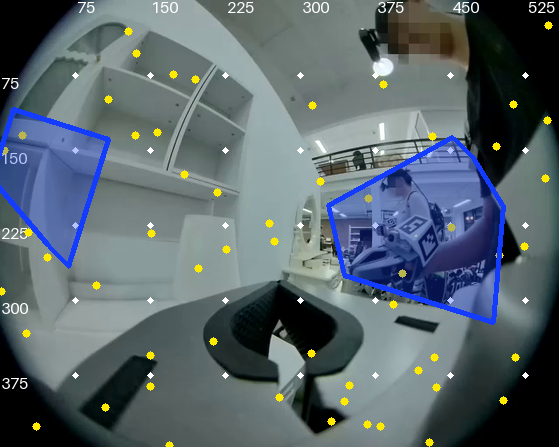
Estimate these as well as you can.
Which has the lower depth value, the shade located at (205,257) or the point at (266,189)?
The shade located at (205,257).

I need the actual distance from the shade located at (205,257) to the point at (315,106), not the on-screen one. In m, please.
4.831 m.

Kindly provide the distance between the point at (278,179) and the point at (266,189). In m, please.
0.185 m.

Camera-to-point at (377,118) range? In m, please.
2.582 m.

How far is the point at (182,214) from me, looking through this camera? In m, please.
0.571 m.

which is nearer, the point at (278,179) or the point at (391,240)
The point at (391,240).

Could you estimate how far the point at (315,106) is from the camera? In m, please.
3.202 m.

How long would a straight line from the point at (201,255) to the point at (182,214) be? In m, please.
0.482 m.

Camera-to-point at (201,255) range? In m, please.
0.229 m.

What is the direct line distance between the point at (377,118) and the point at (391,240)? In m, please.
4.525 m.

